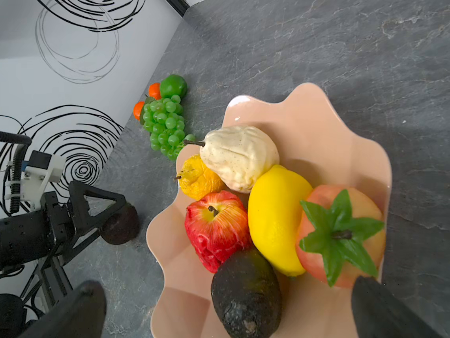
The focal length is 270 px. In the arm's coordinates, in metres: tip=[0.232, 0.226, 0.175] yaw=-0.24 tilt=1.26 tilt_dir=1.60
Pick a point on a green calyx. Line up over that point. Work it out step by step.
Green calyx: at (340, 233)
Spot straight below the gripper: (340, 324)
Error right in the image ≈ 0.026 m
Error up in the image ≈ 0.034 m
Image right, in the arm's axes = (cos(yaw), sin(yaw)) = (cos(-0.24), sin(-0.24)) = (0.971, -0.238)
Image up, in the arm's axes = (-sin(yaw), cos(yaw)) = (0.238, 0.971)
Move = error right · image right + error up · image up = 0.026 · (0.971, -0.238) + 0.034 · (0.238, 0.971) = (0.033, 0.027) m
Target = tip + move = (0.232, 0.226) + (0.033, 0.027) = (0.265, 0.253) m
Length of the move = √(0.033² + 0.027²) = 0.043 m
Lined up already (within 0.02 m)? 0.043 ≥ 0.02, so no
